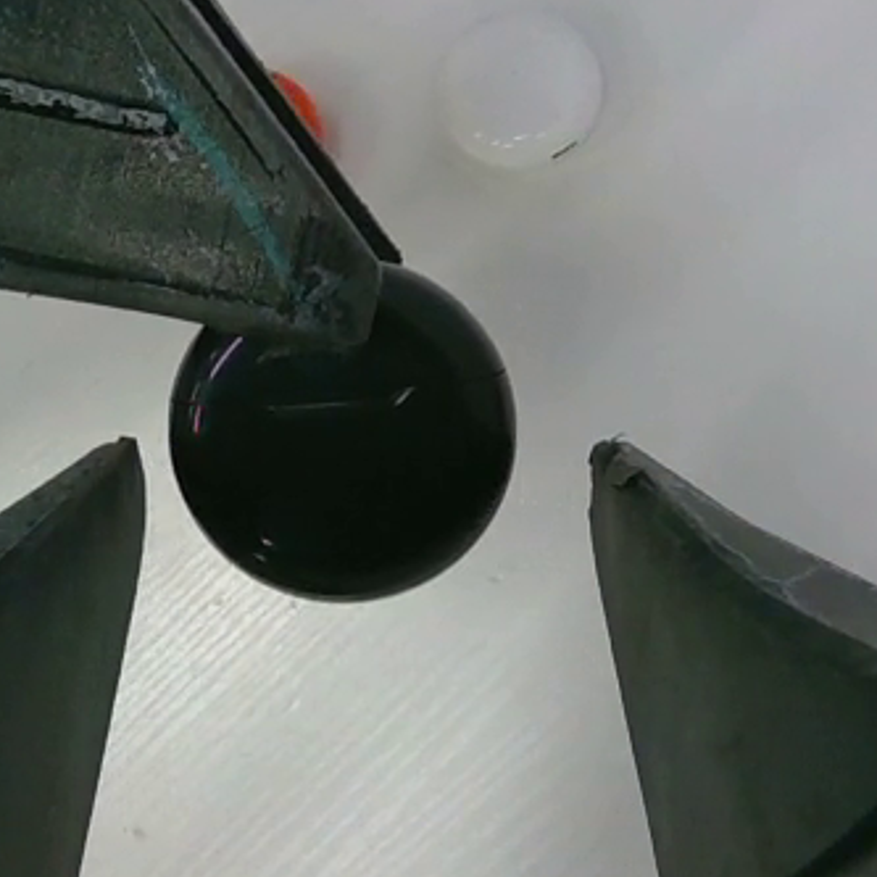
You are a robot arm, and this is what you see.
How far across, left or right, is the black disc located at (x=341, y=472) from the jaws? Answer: Close to 0.3 centimetres to the left.
